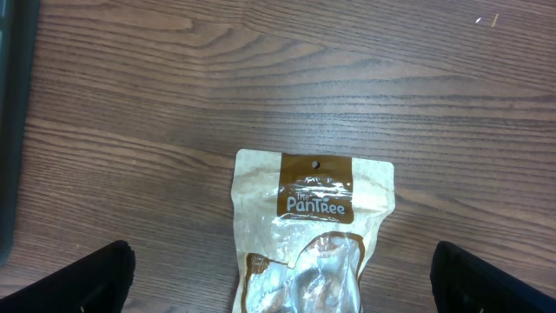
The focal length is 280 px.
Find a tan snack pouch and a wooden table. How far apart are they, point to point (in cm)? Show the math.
Tan snack pouch: at (314, 235), depth ≈ 25.5 cm
Wooden table: at (260, 78), depth ≈ 27.2 cm
Gap across the image ≈ 15.4 cm
Depth gap = 27.2 − 25.5 = 1.7 cm
Straight-line distance = √(gap across the image² + depth gap²) = √(15.4² + 1.7²) = 15.5 cm
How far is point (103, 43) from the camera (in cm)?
26.7
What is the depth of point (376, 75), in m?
0.274
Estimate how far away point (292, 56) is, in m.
0.272
